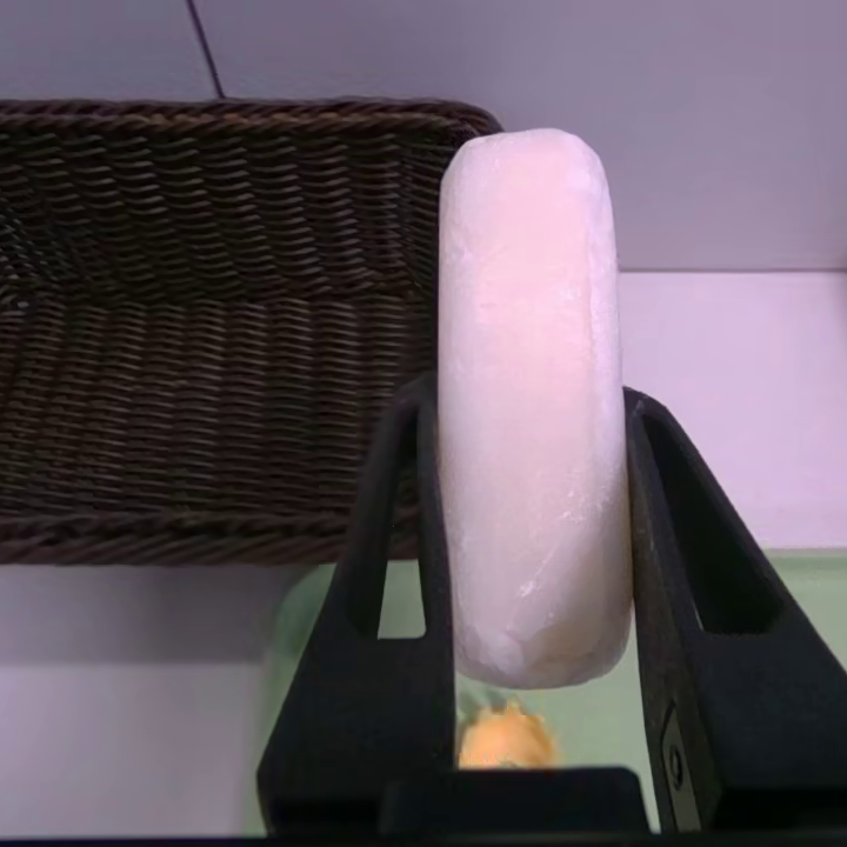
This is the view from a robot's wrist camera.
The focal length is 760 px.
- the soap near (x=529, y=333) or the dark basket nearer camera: soap
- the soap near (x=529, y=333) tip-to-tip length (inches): 5
